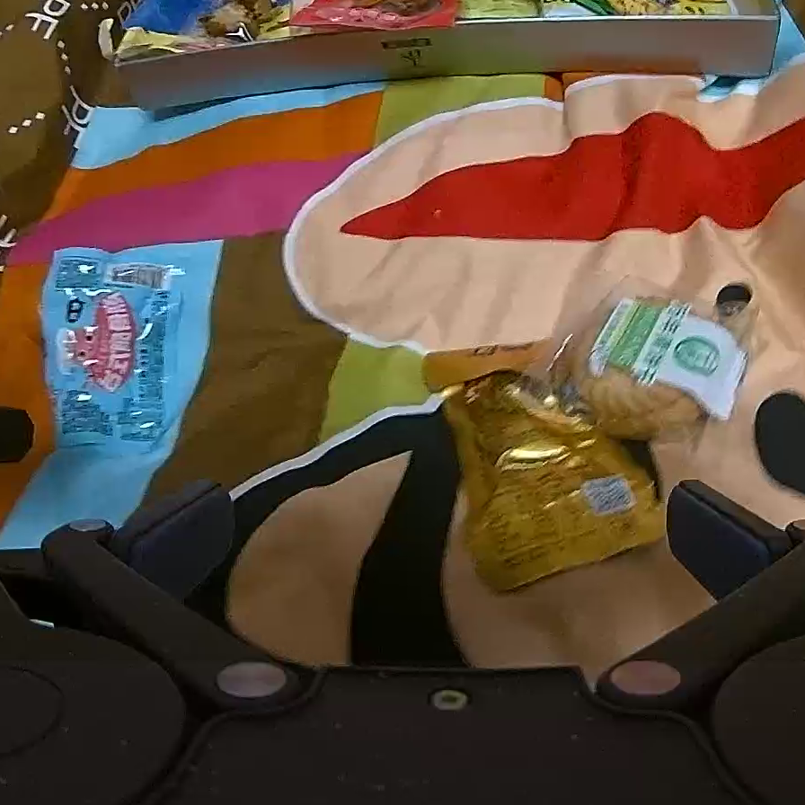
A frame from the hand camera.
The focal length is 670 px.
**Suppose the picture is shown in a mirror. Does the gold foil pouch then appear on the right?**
No.

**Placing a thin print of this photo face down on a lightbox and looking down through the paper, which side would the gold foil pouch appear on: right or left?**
Left.

